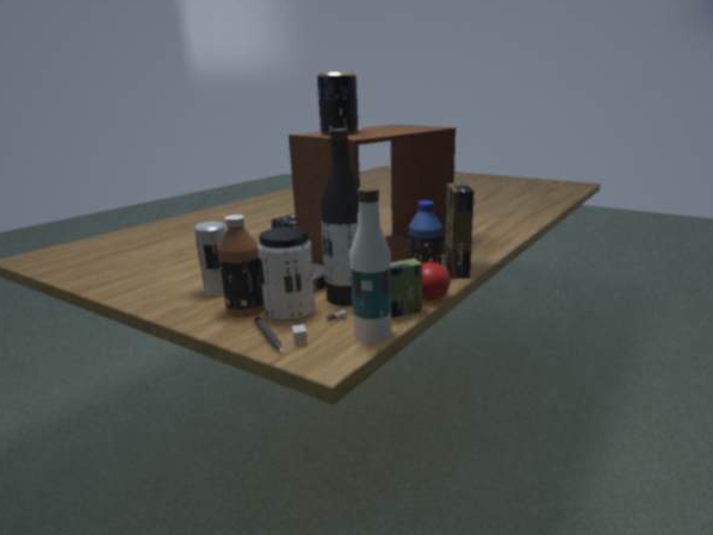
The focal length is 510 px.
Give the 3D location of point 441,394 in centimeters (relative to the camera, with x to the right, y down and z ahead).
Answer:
(33.4, 50.0, 195.4)

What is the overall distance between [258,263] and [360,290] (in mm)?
216

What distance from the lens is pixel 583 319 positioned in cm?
251.7

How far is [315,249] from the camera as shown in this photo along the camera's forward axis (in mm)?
1049

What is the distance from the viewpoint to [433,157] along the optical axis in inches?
45.45

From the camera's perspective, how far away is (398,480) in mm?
1535

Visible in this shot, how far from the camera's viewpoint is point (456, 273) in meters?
1.014

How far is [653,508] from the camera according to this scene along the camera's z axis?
1.368 meters

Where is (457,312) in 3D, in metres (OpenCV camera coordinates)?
(0.536, 0.241, 2.663)

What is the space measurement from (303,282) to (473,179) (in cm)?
142.0

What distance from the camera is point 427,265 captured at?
0.904m

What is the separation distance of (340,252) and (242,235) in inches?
6.43

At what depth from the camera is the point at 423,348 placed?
2.313 m

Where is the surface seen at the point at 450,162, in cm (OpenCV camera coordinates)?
(20.9, -23.4, 112.6)

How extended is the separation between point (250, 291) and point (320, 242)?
0.210m

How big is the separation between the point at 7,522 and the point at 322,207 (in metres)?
1.375

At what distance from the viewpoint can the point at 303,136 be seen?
98.2 cm

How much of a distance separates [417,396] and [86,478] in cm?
113.9
